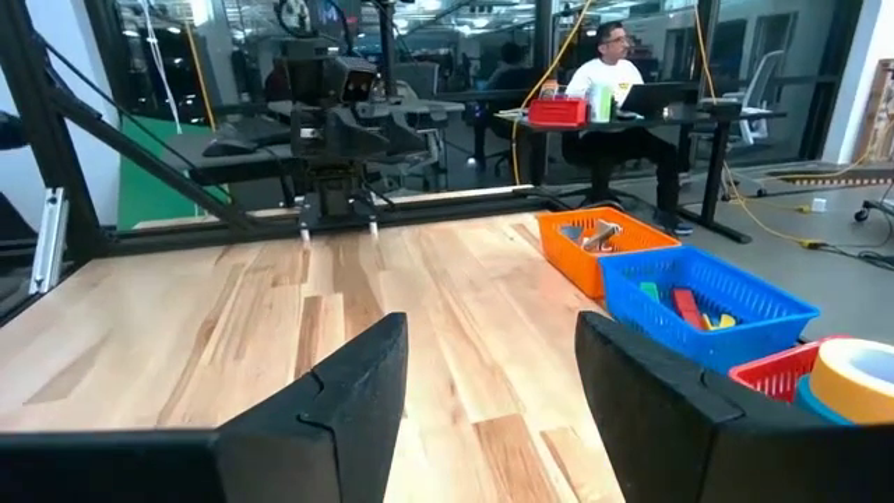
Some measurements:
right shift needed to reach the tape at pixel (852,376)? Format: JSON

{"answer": true}

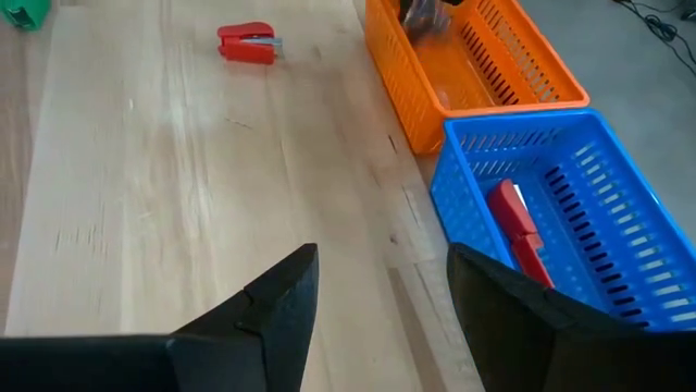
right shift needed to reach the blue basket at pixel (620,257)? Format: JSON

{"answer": true}

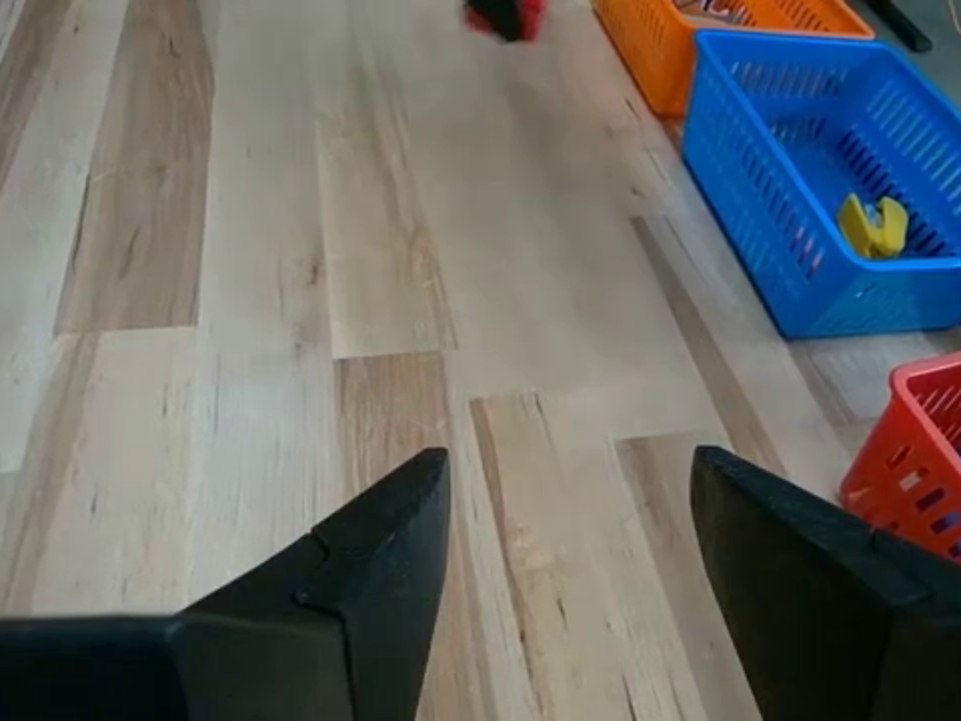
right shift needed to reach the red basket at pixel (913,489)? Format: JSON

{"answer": true}

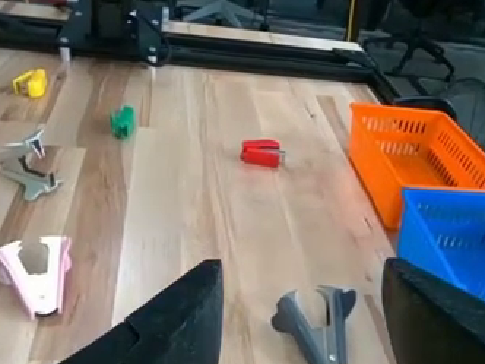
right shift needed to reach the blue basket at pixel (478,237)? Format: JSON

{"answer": true}

